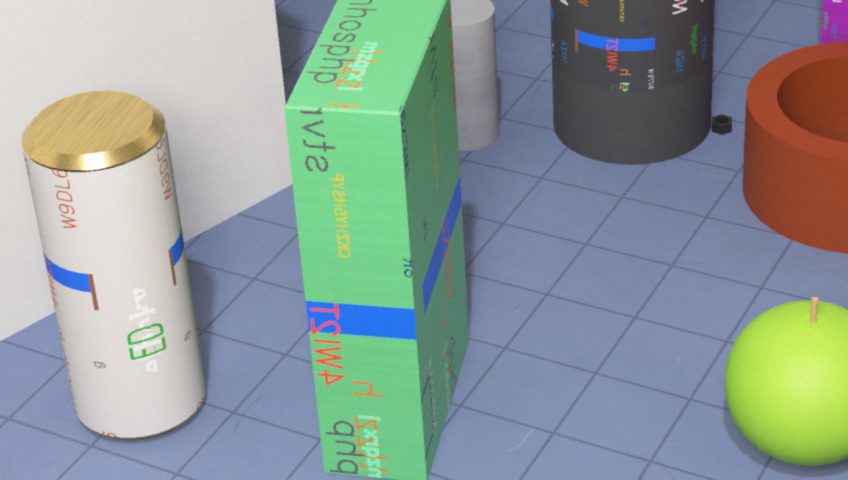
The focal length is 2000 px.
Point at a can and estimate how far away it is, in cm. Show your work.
Pixel: (116, 262)
Endpoints: (85, 92), (154, 436)
Size in pixels = sqrt((154 - 85)^2 + (436 - 92)^2) = 351 px
Physical size ≈ 13.9 cm
Depth = focal length * physical size / size in pixels = 2000 * 13.9 / 351 = 79.2 cm
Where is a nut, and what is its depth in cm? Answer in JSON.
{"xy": [721, 124], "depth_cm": 95.3}
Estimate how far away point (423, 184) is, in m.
0.716
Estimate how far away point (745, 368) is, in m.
0.738
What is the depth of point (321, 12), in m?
1.079
